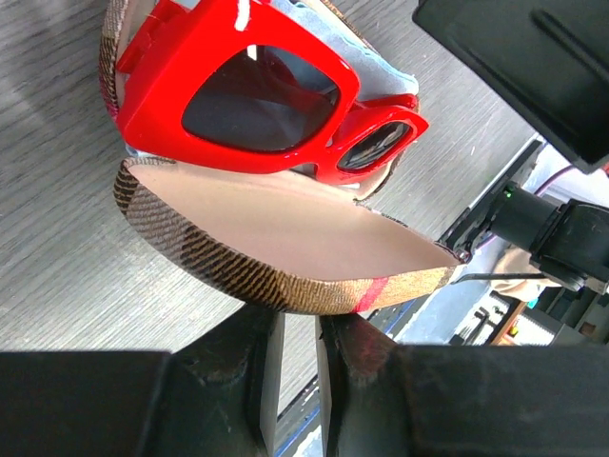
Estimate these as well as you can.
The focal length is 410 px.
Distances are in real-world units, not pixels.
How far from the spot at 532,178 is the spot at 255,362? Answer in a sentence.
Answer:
The distance from the spot at 255,362 to the spot at 532,178 is 23.6 inches.
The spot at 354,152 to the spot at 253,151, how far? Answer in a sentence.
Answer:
The spot at 354,152 and the spot at 253,151 sit about 1.9 inches from each other.
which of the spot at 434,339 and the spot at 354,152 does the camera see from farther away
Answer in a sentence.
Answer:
Depth comparison of the spot at 434,339 and the spot at 354,152: the farther is the spot at 434,339.
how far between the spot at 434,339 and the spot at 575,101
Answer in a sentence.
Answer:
The spot at 434,339 and the spot at 575,101 sit about 25.1 inches from each other.
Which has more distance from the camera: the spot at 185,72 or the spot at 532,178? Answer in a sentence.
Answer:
Of the spot at 532,178 and the spot at 185,72, the more remote from the camera is the spot at 532,178.
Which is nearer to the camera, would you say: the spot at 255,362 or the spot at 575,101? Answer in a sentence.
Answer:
Of the spot at 255,362 and the spot at 575,101, nearest the camera position is the spot at 255,362.
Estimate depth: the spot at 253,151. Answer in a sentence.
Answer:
The spot at 253,151 is at a depth of 4.6 inches.
